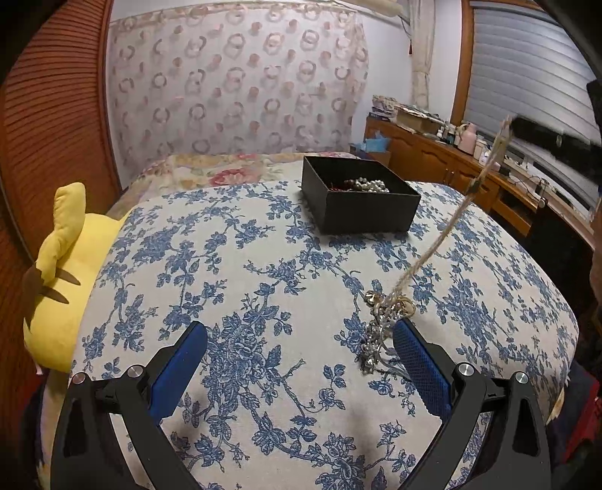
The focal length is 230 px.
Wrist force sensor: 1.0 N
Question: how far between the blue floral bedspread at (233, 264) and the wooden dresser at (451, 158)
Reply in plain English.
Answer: Roughly 63.8 inches in a straight line.

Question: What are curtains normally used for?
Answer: They cover windows to block light and give privacy.

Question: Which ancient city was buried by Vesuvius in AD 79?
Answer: Pompeii

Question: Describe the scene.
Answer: A gripper with blue pads faces a surface covered in blue and white floral cloth, where an open dark box holds some beads. A second gripper on the right holds a dangling strand of jewelry. A yellow plush, a patterned curtain and a cluttered wooden counter surround the area.

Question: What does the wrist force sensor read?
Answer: 1.0 N

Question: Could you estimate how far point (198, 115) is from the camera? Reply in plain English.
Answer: Its depth is about 61.0 inches.

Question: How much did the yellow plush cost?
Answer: Can't tell from the photo.

